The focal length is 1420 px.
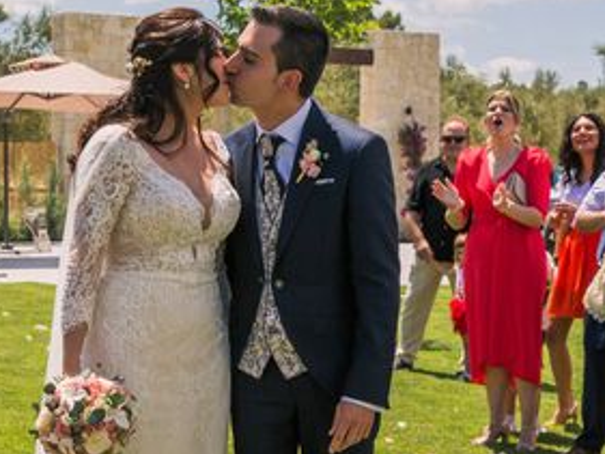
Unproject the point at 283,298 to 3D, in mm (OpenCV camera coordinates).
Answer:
(-62, 226, 4517)

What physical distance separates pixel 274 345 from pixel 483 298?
4.80m

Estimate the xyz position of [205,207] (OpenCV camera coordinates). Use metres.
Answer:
(-0.31, -0.06, 4.52)

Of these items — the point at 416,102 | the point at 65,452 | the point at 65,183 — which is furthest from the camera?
the point at 416,102

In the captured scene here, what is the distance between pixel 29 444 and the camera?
29.9 ft

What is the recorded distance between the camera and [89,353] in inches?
183

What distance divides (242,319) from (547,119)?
42.9 m

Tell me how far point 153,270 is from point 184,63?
66 cm

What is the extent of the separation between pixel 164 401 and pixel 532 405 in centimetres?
523

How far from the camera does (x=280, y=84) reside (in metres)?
4.58

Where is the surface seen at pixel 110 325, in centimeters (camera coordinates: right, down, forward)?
(-62, 32, 460)

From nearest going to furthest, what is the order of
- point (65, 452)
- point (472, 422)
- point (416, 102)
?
point (65, 452), point (472, 422), point (416, 102)

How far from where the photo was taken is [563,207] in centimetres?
1027

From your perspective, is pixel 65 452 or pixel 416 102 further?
pixel 416 102

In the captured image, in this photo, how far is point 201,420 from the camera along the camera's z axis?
4638 millimetres

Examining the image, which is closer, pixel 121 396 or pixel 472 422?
pixel 121 396

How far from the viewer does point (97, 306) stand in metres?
4.64

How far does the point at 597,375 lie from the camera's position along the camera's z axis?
30.3 ft

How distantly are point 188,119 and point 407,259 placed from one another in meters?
20.9

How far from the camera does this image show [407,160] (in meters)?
33.4

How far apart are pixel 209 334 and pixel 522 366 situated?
4.79 meters

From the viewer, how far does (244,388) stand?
15.1 feet
